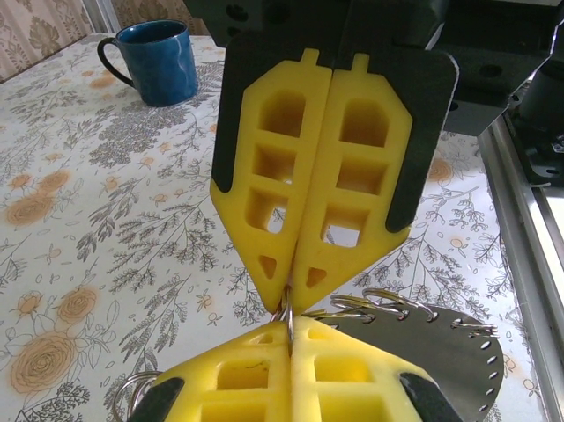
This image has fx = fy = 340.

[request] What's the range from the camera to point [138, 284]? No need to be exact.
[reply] 26 cm
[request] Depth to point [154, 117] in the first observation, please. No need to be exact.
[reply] 45 cm
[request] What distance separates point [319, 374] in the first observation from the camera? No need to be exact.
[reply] 7 cm
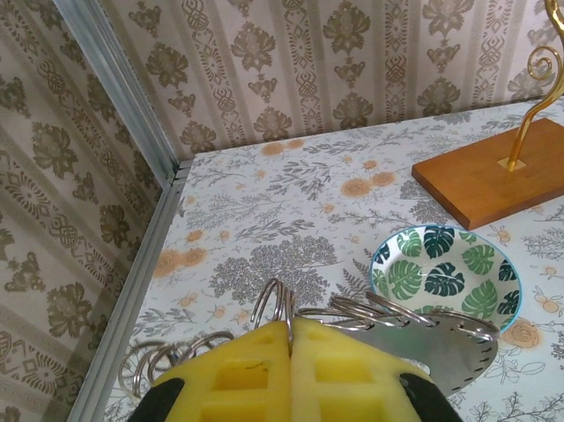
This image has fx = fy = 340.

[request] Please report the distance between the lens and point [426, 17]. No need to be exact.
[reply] 49 cm
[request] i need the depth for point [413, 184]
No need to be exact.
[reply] 47 cm
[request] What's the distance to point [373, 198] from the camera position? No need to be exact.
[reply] 46 cm
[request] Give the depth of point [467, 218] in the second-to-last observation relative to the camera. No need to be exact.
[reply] 30 cm
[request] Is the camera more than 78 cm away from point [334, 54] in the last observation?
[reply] No
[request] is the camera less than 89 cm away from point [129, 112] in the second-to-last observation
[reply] Yes
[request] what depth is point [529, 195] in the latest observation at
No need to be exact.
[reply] 39 cm
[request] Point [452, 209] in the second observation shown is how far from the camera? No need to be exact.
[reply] 41 cm
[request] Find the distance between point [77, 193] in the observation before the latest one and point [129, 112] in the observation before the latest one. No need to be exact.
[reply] 16 cm
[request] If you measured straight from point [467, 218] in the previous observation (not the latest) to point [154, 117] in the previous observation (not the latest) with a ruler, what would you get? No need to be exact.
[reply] 38 cm
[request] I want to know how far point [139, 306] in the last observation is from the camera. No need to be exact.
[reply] 43 cm
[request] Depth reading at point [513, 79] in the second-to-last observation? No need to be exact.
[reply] 10 cm
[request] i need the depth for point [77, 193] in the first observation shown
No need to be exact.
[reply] 35 cm
